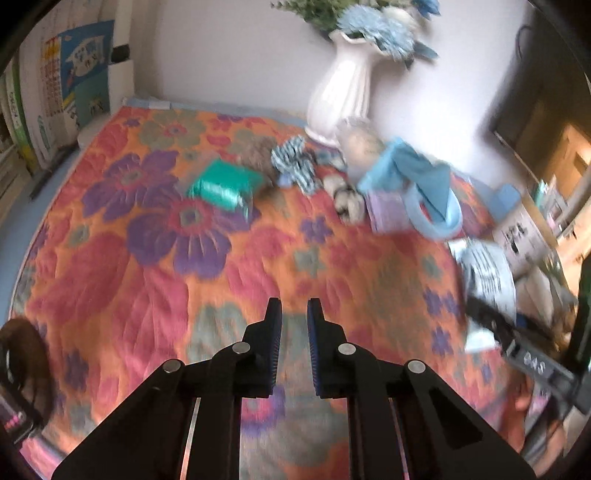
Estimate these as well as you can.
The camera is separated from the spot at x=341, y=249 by 7.6in.
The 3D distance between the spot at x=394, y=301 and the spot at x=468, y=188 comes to 16.8in.
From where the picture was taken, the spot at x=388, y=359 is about 5.5in away.
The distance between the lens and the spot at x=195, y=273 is 5.7in.
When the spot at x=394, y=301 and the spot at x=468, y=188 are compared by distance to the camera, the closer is the spot at x=394, y=301.
